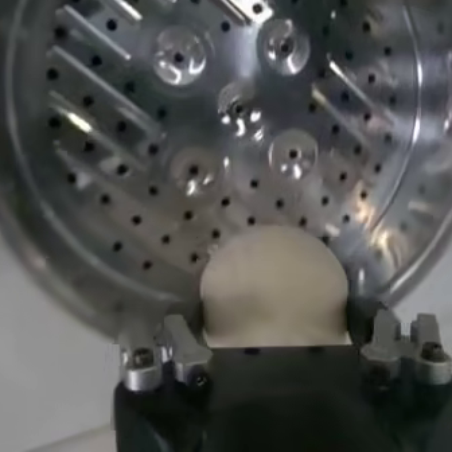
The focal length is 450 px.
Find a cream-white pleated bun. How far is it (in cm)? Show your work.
Pixel: (275, 280)
Opposite edges: (200, 288), (346, 284)
Apparent size = sqrt((346 - 200)**2 + (288 - 284)**2) = 146 px
True size ~ 7.6 cm
Depth = focal length * true size / apparent size = 450 * 7.6 / 146 = 23.4 cm
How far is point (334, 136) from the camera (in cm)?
32.5
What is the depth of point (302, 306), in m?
0.225
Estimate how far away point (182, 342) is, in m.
0.164
